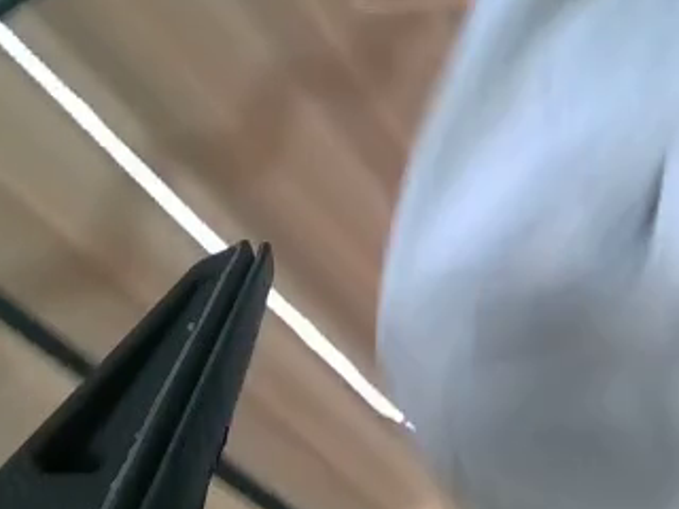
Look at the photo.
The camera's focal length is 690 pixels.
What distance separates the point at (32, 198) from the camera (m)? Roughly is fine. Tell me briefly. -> The distance from the camera to the point at (32, 198) is 0.81m.
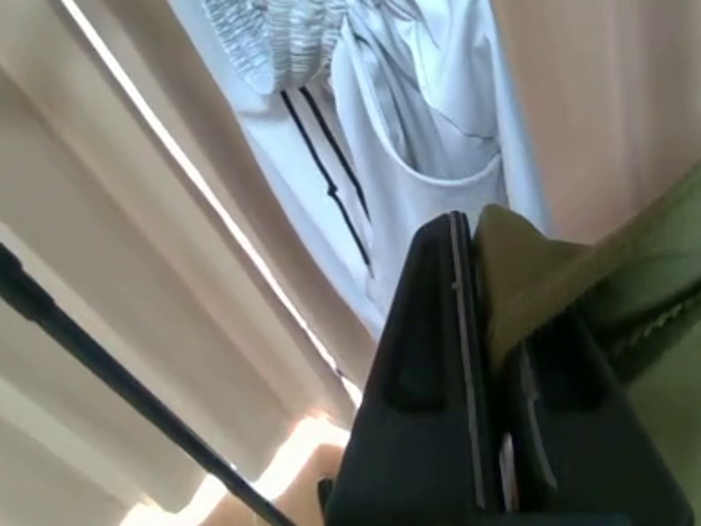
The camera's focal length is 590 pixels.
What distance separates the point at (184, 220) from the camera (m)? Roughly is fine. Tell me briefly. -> The distance from the camera to the point at (184, 220) is 0.83m.
